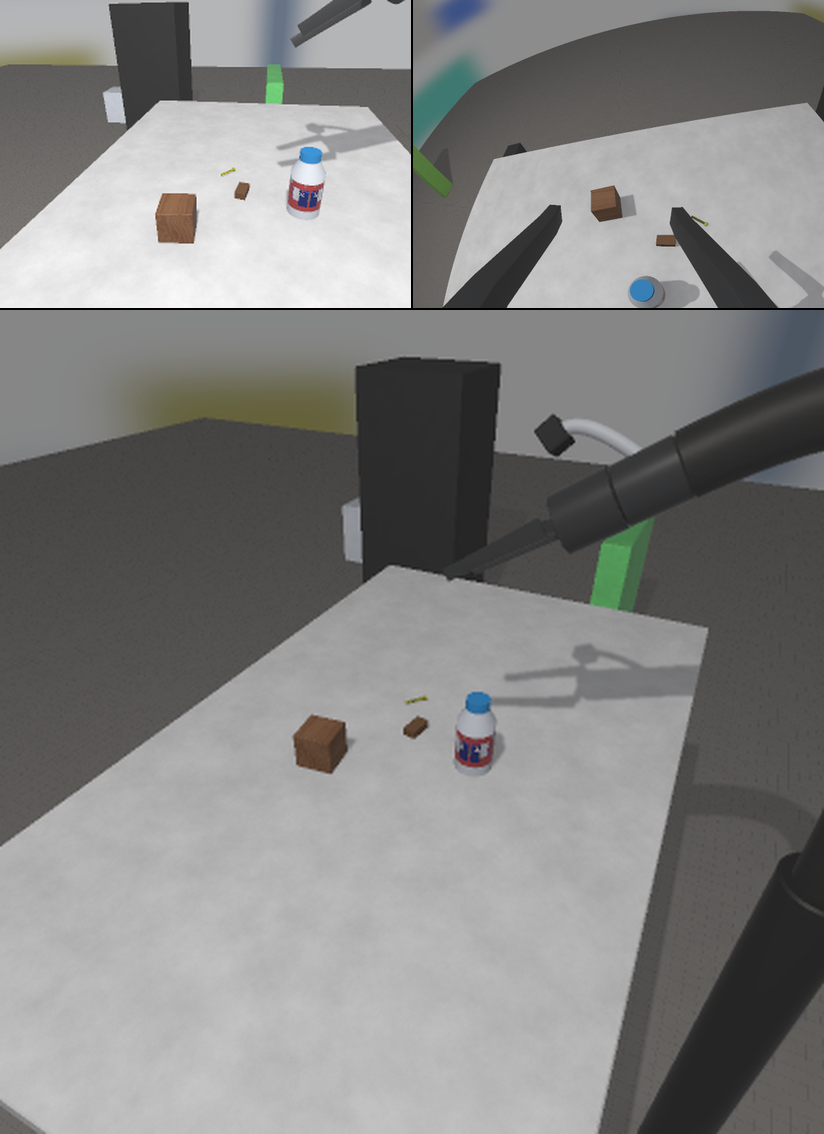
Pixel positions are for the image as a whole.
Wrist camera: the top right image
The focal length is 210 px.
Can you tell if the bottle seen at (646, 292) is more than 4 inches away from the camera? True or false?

true

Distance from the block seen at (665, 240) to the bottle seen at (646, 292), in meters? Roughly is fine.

0.14 meters

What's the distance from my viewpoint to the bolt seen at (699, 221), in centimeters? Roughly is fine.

36 centimeters

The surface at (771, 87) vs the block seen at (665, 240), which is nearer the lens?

the block seen at (665, 240)

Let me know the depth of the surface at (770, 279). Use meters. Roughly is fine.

0.25 meters

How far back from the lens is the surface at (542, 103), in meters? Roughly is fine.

2.31 meters

